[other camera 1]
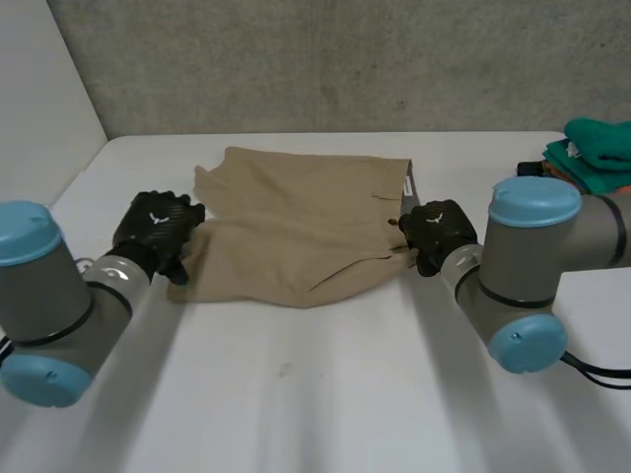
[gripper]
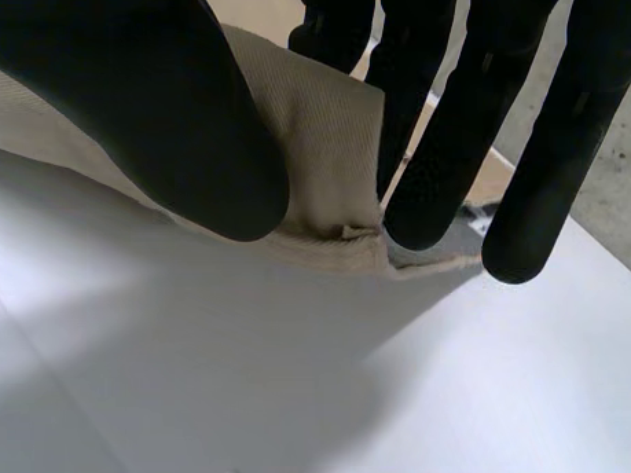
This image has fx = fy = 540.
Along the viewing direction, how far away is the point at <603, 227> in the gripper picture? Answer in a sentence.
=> The distance between the camera and the point at <603, 227> in the gripper picture comes out to 55.0 centimetres.
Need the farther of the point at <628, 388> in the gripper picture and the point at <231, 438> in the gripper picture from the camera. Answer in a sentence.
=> Of the two, the point at <628, 388> in the gripper picture and the point at <231, 438> in the gripper picture, the farther is the point at <628, 388> in the gripper picture.
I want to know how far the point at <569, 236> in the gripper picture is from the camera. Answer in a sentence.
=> The photo places the point at <569, 236> in the gripper picture at a depth of 49.9 centimetres.
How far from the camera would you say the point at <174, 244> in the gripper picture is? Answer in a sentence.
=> Relative to the camera, the point at <174, 244> in the gripper picture sits at a depth of 19.3 centimetres.
